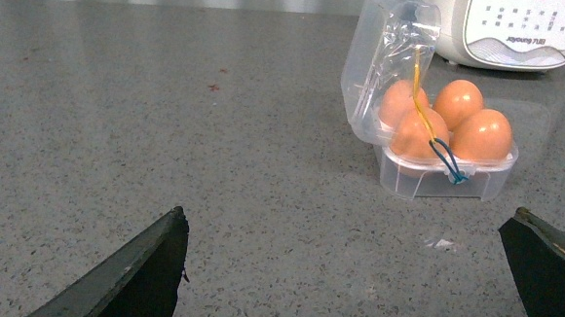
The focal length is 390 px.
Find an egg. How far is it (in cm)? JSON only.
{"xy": [483, 138], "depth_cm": 26.1}
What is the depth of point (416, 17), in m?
0.224
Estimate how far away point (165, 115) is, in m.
0.372
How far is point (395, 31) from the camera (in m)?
0.228
